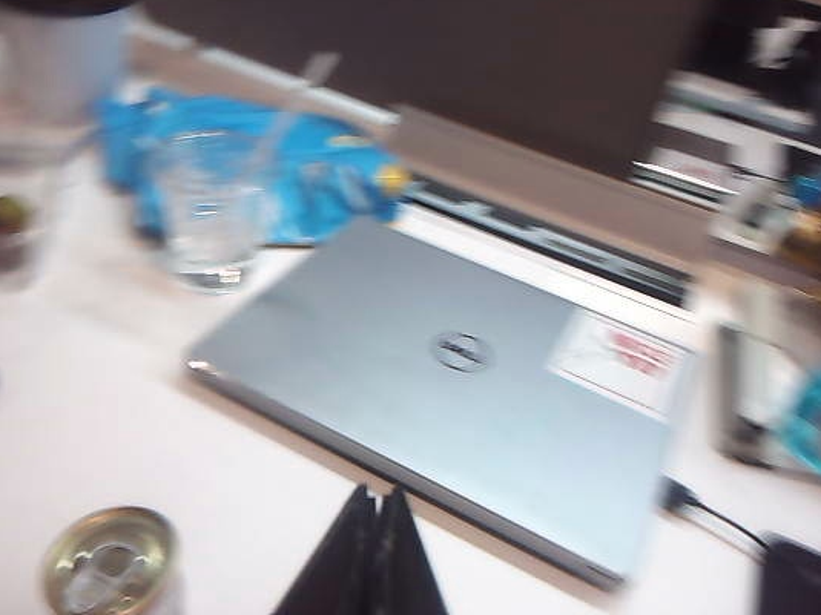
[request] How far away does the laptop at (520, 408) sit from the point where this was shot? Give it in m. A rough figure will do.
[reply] 0.48
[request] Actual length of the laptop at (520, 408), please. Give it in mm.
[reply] 314
